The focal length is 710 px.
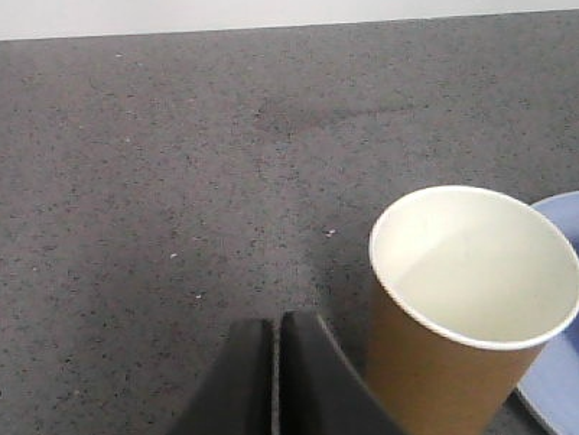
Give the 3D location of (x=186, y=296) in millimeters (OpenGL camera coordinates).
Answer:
(-62, -48, -436)

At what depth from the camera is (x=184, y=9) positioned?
2.115 ft

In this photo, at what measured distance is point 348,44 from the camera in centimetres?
64.6

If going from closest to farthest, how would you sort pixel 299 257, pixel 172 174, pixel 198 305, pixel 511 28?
pixel 198 305, pixel 299 257, pixel 172 174, pixel 511 28

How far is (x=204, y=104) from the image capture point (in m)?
0.572

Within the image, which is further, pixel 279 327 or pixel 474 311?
pixel 474 311

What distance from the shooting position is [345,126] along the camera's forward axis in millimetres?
561

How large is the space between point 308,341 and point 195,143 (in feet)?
1.464

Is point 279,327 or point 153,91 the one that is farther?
point 153,91

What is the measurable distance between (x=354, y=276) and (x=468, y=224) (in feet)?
0.395

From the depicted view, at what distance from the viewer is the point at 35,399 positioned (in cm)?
38.3

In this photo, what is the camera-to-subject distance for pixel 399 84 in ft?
1.983

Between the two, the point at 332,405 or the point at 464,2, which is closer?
the point at 332,405

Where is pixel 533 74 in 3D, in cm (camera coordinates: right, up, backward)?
(21.3, 12.5, -62.8)

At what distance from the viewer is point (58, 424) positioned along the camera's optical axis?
14.72 inches

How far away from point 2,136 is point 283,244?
236mm

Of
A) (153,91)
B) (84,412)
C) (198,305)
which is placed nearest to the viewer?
(84,412)

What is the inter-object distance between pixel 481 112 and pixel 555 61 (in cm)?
11.4

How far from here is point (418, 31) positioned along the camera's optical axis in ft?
2.196

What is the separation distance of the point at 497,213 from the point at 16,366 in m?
0.268

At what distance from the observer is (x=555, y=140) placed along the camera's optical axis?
22.18 inches

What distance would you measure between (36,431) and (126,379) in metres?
0.051

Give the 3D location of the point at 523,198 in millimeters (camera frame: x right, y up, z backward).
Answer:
(166, 13, -513)
